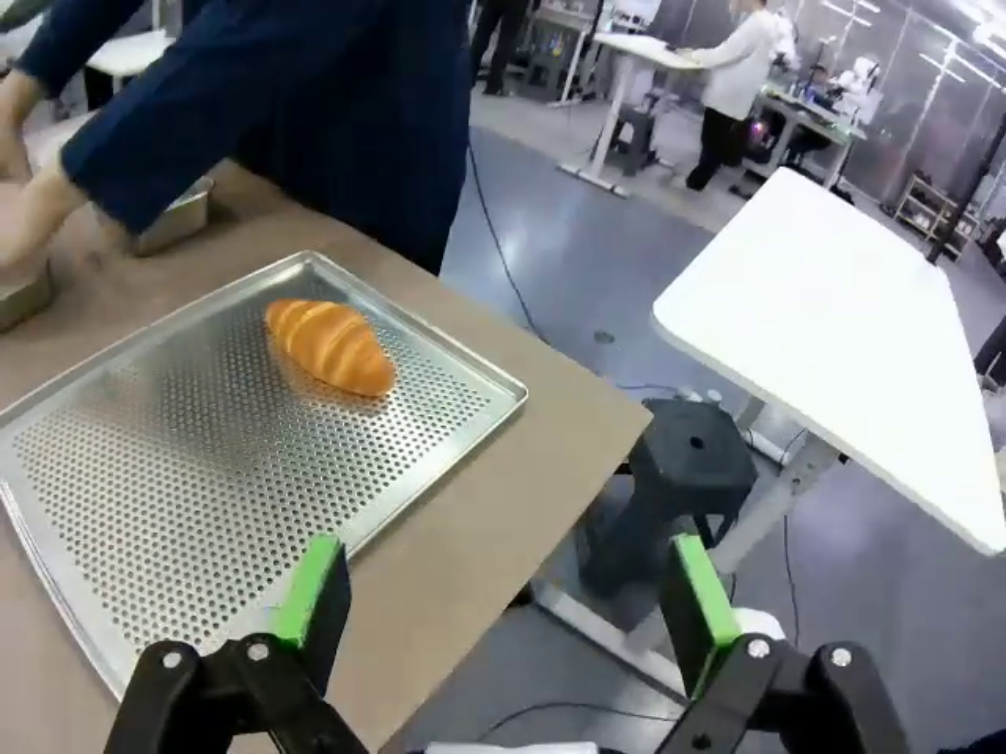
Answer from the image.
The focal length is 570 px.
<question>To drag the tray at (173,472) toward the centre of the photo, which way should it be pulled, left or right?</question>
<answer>right</answer>
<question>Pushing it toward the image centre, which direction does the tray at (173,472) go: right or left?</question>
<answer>right</answer>
